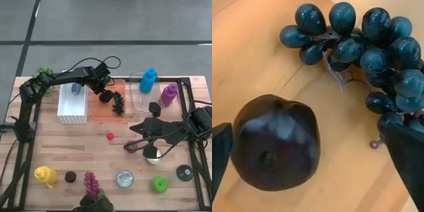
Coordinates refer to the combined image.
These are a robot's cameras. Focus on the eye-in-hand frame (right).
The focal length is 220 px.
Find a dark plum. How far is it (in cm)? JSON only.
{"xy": [275, 143], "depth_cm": 12.0}
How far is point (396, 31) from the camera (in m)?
0.138
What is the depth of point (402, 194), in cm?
19.7
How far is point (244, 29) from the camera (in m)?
0.163
